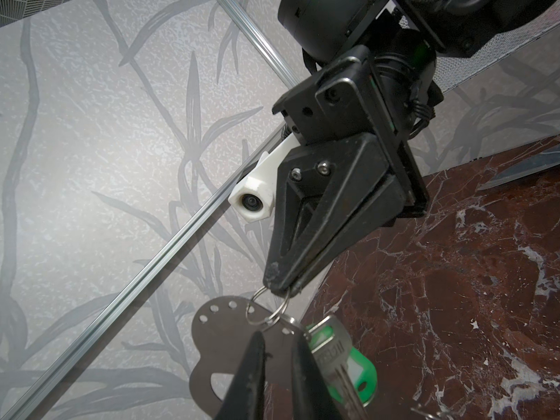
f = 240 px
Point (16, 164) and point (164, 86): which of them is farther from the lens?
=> point (164, 86)
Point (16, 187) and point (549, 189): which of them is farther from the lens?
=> point (16, 187)
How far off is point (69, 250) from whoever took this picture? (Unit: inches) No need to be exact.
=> ~20 inches
